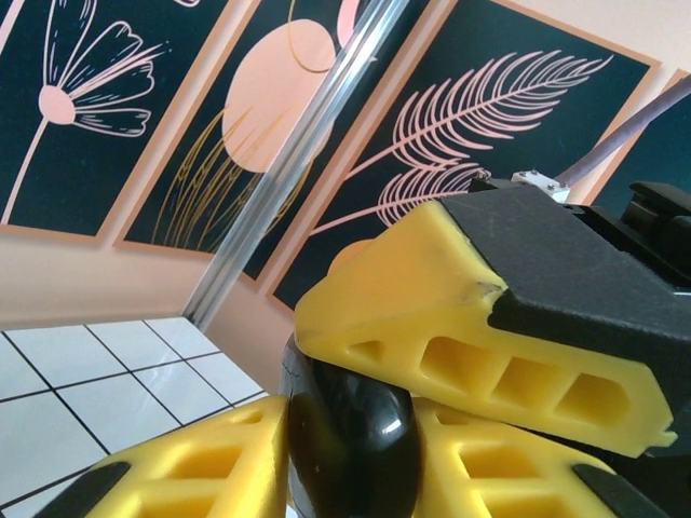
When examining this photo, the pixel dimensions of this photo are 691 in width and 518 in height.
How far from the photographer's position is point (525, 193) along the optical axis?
0.324ft

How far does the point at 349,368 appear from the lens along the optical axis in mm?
78

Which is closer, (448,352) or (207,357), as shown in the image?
(448,352)

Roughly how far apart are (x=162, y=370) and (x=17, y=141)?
0.315 m

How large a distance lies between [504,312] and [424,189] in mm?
655

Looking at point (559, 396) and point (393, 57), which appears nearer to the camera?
point (559, 396)

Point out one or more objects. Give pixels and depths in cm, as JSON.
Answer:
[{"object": "black case", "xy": [351, 437], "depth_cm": 6.9}]

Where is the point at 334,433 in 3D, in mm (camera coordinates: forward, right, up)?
(70, -2, -28)

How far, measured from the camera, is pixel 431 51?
0.708 m

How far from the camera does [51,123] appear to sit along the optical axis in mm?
415

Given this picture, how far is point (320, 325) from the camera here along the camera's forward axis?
0.080m

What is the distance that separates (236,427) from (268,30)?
0.607 m

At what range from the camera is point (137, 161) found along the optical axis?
0.522m

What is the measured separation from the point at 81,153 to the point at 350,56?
46.5 cm

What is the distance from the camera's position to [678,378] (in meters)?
0.064

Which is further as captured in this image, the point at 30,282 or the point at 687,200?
the point at 30,282

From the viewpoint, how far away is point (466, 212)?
0.087 meters

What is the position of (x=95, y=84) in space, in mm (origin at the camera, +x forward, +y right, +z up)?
(428, -251, 179)
